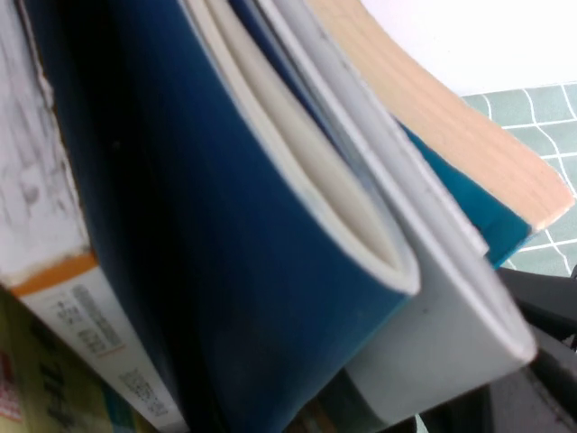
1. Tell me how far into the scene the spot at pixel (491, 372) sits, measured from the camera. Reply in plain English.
That's 0.083 m.
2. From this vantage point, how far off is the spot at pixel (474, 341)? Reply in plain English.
I'd estimate 0.081 m.
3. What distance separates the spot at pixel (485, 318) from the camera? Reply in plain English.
Approximately 0.079 m.
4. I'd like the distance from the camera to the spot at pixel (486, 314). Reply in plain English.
I'd say 0.079 m.
